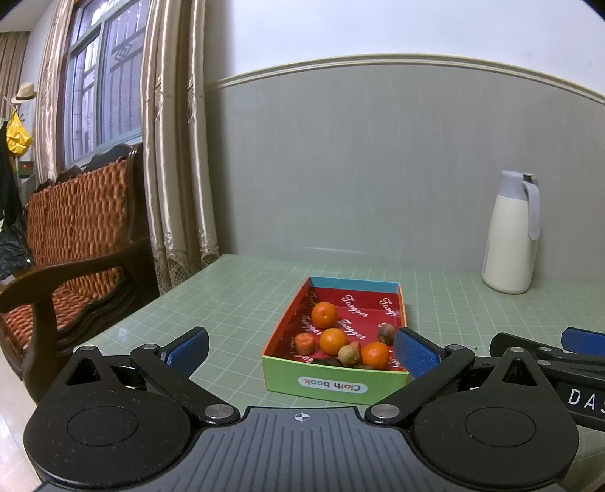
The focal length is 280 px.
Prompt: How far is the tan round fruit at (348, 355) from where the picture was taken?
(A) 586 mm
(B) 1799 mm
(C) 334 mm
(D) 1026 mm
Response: (C)

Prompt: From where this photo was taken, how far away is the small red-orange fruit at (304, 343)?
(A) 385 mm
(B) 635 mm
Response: (A)

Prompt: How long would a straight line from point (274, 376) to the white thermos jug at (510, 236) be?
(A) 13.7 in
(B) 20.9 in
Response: (B)

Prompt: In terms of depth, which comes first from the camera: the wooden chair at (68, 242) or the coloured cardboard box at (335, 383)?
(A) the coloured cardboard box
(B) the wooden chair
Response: (A)

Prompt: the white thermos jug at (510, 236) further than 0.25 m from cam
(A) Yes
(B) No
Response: (A)

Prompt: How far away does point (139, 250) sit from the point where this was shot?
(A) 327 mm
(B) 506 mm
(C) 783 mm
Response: (C)

